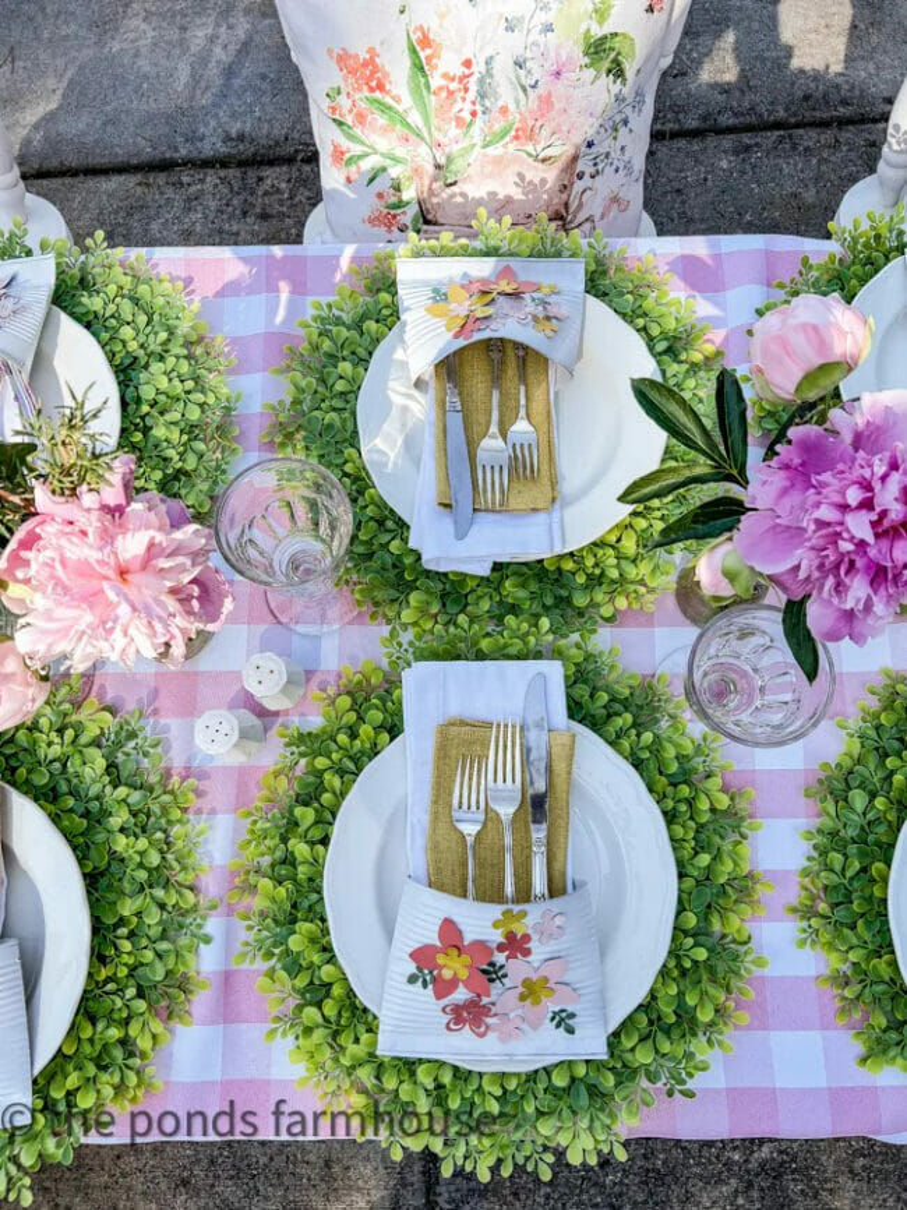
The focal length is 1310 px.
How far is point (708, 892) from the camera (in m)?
0.997
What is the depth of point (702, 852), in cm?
101.2
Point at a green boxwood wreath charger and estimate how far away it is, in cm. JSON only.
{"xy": [451, 1089], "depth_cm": 96.5}
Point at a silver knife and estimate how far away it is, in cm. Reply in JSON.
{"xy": [537, 779], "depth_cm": 98.8}
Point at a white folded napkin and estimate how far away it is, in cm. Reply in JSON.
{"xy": [462, 702], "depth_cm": 102.6}
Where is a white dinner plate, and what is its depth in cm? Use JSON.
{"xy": [595, 857], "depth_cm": 100.5}
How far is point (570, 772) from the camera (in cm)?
99.2
